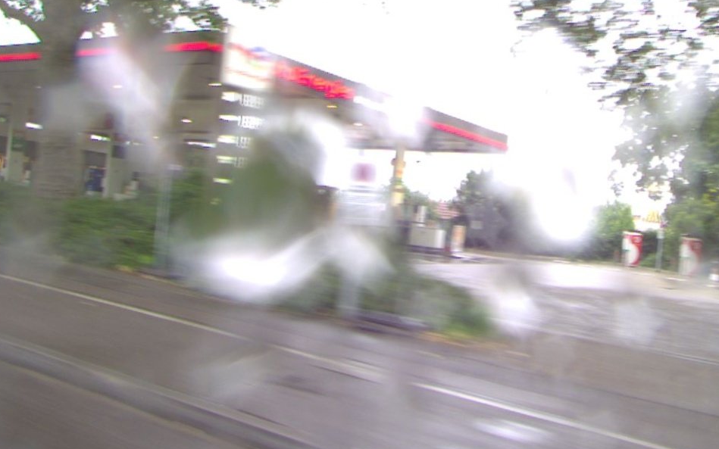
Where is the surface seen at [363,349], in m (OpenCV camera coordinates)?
(0.06, 1.31, 8.16)

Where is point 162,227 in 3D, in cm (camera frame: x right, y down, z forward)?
(-326, 5, 1310)

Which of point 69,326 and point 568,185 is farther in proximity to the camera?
point 568,185

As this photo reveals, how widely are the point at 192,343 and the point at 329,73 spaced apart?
17.8 metres

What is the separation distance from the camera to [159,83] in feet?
88.1

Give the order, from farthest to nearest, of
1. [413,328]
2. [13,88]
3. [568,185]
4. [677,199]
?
[568,185] → [677,199] → [13,88] → [413,328]

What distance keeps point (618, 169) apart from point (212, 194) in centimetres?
4707

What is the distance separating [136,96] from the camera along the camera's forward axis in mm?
30831

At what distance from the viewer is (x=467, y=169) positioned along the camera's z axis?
157 feet

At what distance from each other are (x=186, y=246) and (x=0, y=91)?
2530cm

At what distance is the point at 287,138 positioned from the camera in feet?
127

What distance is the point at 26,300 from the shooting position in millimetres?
9443

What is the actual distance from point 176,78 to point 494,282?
40.0 feet

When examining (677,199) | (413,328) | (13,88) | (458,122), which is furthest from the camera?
(677,199)

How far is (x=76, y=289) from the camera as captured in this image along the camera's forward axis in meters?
10.7

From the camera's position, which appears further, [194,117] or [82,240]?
[194,117]

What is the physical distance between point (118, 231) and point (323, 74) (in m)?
11.6

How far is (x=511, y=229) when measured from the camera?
47.7 metres

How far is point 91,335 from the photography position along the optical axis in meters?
7.81

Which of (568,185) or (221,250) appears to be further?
(568,185)

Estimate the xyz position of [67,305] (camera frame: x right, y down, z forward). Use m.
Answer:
(-3.46, 0.94, 9.47)

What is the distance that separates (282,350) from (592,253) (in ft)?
148

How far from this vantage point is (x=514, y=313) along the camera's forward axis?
572 inches
